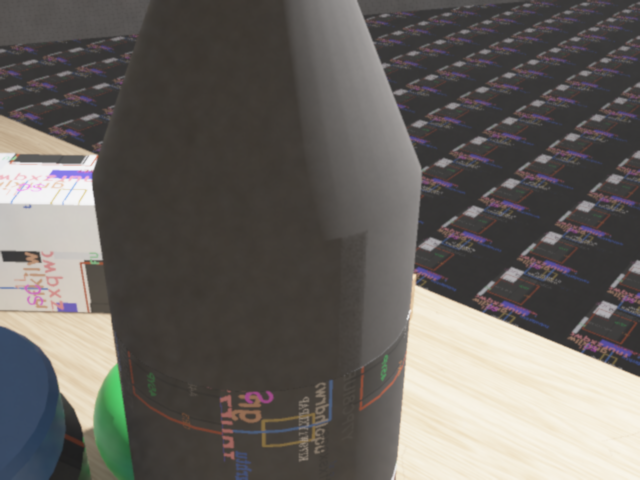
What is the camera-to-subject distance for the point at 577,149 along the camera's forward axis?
2.19 metres

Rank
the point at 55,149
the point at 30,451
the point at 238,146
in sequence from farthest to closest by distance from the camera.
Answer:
the point at 55,149 > the point at 30,451 > the point at 238,146

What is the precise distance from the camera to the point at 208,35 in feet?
0.48

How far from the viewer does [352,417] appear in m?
0.18

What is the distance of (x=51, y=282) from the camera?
43.9cm

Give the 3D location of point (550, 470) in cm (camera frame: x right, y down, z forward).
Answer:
(10.3, 10.3, 35.2)

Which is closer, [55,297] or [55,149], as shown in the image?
[55,297]

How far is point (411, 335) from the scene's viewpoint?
17.18 inches

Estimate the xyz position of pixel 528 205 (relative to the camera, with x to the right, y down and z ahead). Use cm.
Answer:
(50.2, -8.3, 189.6)

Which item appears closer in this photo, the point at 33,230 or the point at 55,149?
the point at 33,230

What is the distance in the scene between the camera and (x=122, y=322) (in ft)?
0.58

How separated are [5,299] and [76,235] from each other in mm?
63

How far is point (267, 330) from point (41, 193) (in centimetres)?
29.9

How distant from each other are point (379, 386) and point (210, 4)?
0.09 meters

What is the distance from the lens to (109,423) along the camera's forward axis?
0.30 meters

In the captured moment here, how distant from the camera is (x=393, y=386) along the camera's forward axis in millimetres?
194

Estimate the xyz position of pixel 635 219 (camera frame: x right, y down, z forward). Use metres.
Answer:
(0.739, -0.048, 1.842)

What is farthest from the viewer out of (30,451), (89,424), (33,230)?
(33,230)

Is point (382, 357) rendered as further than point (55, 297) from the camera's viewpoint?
No

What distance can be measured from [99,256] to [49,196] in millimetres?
41

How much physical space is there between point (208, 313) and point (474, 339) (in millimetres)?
297

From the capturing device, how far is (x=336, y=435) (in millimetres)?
182

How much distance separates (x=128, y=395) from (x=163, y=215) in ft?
0.20
